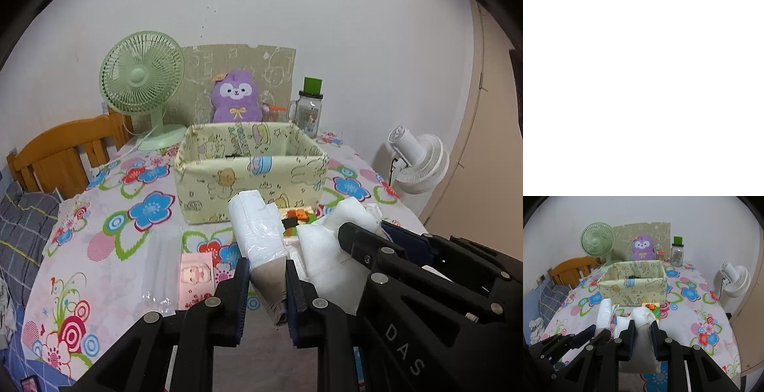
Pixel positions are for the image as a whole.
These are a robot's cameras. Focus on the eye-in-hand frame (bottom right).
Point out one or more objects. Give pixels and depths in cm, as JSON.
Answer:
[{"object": "small colourful packet", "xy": [654, 309], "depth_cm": 24.8}]

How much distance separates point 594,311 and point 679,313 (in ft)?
0.934

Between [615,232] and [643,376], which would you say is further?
[615,232]

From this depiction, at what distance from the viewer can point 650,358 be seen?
9.2 centimetres

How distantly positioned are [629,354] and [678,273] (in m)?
0.472

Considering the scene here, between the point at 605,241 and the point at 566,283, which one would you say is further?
the point at 566,283

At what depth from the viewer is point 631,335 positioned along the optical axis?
0.287 ft

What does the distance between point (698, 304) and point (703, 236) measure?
1.836 feet

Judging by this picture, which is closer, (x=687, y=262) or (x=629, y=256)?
(x=687, y=262)

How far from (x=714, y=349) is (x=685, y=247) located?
2.108 feet

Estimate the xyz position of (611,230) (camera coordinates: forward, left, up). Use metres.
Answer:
(0.370, 0.164, 0.364)

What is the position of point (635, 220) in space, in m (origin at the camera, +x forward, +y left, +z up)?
(0.457, 0.051, 0.536)

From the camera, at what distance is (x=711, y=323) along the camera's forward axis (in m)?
0.218

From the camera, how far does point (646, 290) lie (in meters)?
0.248

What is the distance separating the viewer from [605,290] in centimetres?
25.3

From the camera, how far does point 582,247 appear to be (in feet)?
1.321

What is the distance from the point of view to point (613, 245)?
0.440 metres

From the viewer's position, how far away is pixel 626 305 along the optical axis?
0.292 metres
